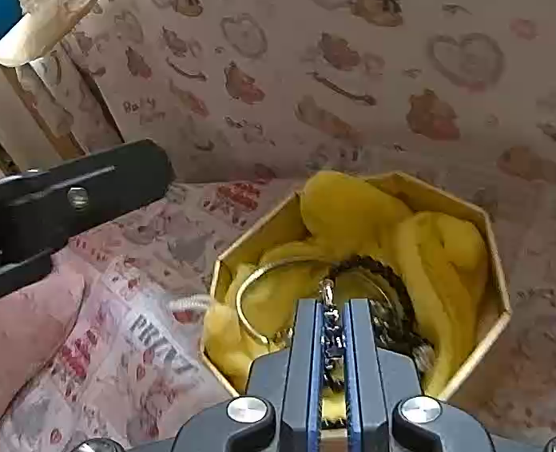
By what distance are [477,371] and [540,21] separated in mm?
133

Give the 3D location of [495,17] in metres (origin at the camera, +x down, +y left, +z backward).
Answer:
(-0.082, -0.085, -0.167)

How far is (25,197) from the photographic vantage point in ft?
0.263

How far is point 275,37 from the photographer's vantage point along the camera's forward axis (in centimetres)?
25.8

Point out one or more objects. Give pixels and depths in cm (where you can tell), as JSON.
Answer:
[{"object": "thin gold bangle", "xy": [252, 287]}, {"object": "gold octagonal box", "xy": [480, 351], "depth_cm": 14.7}]

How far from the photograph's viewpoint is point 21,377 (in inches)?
10.59

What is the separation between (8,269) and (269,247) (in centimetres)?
16.3

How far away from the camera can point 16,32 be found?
0.370 m

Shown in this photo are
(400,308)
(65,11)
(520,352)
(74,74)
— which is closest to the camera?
(520,352)

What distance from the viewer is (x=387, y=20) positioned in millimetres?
203

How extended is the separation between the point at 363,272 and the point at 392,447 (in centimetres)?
14.3

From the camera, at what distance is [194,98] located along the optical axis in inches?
14.32

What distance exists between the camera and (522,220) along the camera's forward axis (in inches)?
8.56

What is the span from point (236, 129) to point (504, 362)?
25.4 cm

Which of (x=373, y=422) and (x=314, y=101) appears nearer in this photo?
(x=373, y=422)

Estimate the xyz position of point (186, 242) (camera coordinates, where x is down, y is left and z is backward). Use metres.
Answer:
(0.012, 0.062, -0.331)

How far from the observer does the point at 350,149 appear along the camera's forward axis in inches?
11.72

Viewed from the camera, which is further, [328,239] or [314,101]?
[314,101]
